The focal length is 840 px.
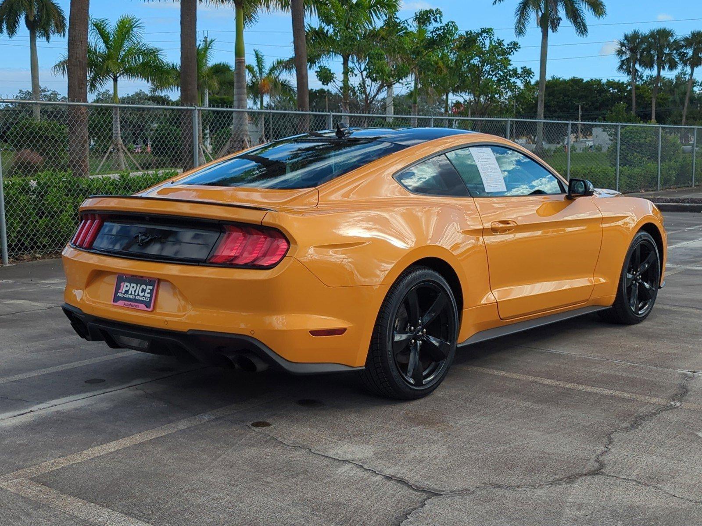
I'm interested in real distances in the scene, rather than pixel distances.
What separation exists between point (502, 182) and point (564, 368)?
1270mm

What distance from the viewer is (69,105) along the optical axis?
9.63m

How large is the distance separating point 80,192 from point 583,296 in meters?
6.91

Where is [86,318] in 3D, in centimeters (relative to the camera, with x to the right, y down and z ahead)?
(-142, 30, 452)

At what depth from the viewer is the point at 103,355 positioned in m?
5.67

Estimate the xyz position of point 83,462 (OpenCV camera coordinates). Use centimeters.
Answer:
(-118, 88, 370)

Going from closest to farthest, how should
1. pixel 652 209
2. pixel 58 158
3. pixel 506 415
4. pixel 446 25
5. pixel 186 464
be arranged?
1. pixel 186 464
2. pixel 506 415
3. pixel 652 209
4. pixel 58 158
5. pixel 446 25

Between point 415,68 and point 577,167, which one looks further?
point 415,68

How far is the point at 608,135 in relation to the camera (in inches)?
794

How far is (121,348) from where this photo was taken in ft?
15.4

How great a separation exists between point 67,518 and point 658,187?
68.6 feet

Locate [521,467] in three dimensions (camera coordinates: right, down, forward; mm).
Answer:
(746, 898, 3672)

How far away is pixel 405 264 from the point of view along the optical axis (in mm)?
4441

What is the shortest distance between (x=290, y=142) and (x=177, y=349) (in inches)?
76.7

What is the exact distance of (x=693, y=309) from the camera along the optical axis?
7.31 meters

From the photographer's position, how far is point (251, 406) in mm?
4543

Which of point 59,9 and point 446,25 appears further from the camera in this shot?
point 59,9

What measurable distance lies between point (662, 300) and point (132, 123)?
274 inches

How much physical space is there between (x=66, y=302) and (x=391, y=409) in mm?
1935

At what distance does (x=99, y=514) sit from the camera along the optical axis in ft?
10.4

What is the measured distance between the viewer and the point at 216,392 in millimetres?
4809

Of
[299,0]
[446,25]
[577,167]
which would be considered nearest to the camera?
[577,167]

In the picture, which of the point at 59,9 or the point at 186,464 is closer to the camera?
the point at 186,464
